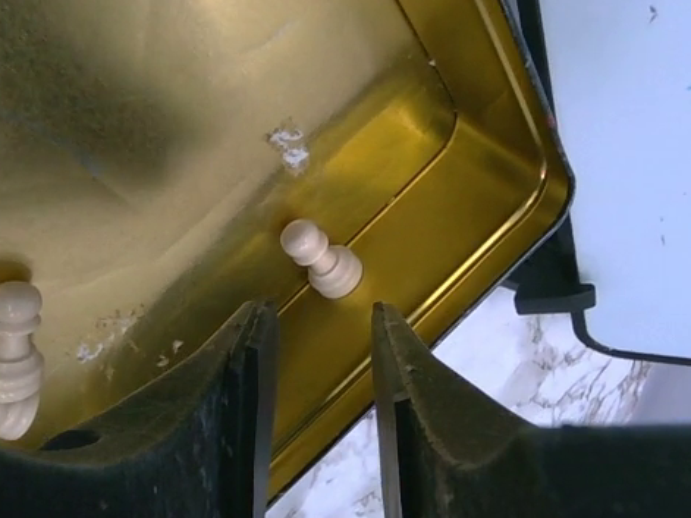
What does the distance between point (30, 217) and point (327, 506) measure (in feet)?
0.697

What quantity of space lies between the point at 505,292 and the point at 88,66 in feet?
0.667

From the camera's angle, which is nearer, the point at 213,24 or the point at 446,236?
the point at 213,24

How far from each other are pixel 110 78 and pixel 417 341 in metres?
0.089

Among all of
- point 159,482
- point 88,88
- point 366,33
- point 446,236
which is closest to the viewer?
point 159,482

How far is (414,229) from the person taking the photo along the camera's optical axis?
0.196 m

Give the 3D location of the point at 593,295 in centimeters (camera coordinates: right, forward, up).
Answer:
(9.7, 24.9, -1.4)

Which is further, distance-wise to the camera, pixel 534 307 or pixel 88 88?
pixel 534 307

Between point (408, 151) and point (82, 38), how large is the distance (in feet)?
0.334

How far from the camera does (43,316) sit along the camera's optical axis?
0.163m

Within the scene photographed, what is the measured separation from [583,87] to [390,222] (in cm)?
6.9

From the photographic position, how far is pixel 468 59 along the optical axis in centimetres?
15.8

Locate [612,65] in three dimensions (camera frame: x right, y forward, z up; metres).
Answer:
(0.073, 0.172, 0.053)

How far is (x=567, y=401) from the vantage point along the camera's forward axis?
393mm

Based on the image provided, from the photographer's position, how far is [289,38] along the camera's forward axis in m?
0.157

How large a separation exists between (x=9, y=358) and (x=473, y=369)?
0.212 meters

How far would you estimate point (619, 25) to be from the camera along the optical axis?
16.1 cm

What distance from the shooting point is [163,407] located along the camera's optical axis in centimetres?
8.4

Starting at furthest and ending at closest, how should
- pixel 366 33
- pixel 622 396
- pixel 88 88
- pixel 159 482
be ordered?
pixel 622 396 > pixel 366 33 > pixel 88 88 > pixel 159 482

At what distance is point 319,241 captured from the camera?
188mm

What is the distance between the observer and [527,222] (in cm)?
17.5

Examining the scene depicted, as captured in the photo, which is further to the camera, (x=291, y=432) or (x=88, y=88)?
(x=291, y=432)

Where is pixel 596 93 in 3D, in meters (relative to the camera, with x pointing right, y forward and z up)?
(0.072, 0.181, 0.048)
